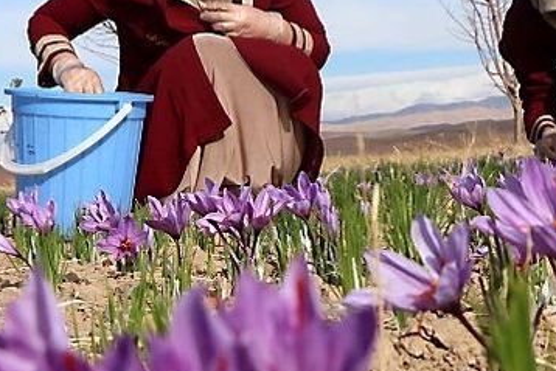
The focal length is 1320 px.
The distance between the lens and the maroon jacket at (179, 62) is 8.5 ft.
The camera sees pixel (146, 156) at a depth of 8.7 ft.
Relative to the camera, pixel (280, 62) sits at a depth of 8.7 ft.
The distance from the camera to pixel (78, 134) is 8.0 ft.
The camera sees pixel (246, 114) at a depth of 8.9 ft.
